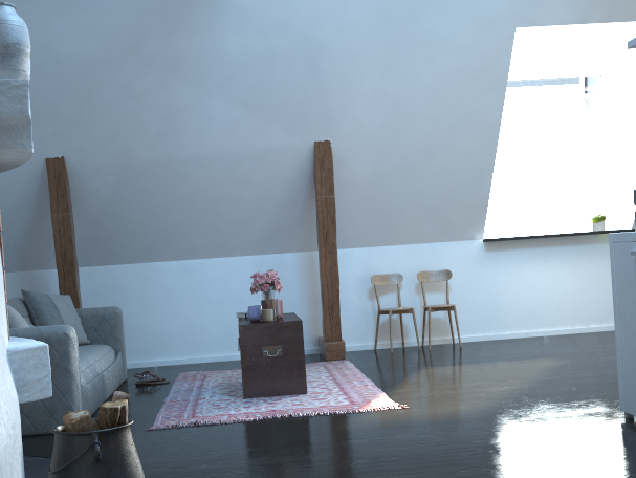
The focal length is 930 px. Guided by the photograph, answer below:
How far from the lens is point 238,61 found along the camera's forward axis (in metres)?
7.29

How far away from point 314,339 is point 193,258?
4.41ft

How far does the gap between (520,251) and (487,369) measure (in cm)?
231

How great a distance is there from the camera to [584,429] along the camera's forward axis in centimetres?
441

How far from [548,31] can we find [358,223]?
2310 millimetres

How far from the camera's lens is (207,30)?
23.3 feet

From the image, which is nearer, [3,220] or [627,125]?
[3,220]

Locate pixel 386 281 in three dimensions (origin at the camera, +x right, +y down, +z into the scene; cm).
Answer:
(63, 39, 855)

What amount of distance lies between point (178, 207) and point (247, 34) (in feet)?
5.73

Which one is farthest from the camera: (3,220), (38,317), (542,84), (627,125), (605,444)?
(542,84)

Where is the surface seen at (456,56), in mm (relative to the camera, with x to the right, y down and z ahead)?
(1103, -1457, 7475)

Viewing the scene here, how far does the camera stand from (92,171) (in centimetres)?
778

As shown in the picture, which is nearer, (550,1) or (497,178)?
(550,1)

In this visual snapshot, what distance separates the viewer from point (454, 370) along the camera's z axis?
679 centimetres

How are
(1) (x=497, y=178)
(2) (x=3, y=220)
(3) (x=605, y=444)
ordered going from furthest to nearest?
(1) (x=497, y=178) → (2) (x=3, y=220) → (3) (x=605, y=444)

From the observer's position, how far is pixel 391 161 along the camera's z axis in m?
8.06

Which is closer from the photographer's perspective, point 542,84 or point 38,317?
point 38,317

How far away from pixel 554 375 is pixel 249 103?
10.6ft

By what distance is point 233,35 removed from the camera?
7.14m

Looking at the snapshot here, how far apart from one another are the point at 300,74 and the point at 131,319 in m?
2.76

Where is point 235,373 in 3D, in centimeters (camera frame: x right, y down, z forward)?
(-67, 109, 746)

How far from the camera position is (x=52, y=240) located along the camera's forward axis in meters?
8.19

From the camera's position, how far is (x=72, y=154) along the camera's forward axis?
25.1ft
